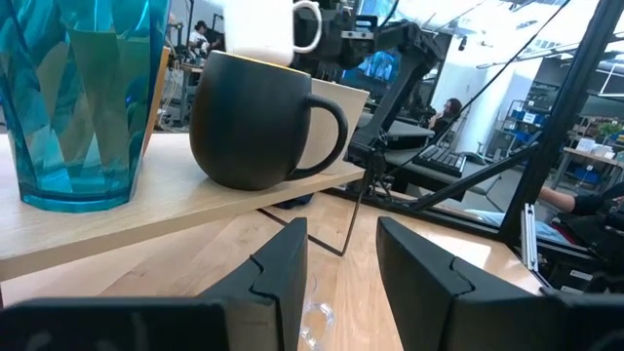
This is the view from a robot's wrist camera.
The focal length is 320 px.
If the image is split into two equal columns numbered 0 and 1 from the right, which holds the teal tumbler, column 1 or column 0?

Column 1

Would the teal tumbler be right of centre in a horizontally flipped copy of this image?

Yes

Consider two claims. First: the teal tumbler is farther from the lens than the black mug. Second: the black mug is farther from the lens than the teal tumbler. Which one is wrong, the second claim or the first claim?

The first claim

From the camera's view, if a tape measure were pulled out from the black mug to reach the gripper, which way would it extend, right or left?

Right

Suppose the image is mirrored top-to-bottom; is the teal tumbler then positioned lower in it than the black mug?

Yes

If you slide a card upward over the picture from the bottom, which of the black mug or the teal tumbler disappears later?

The teal tumbler

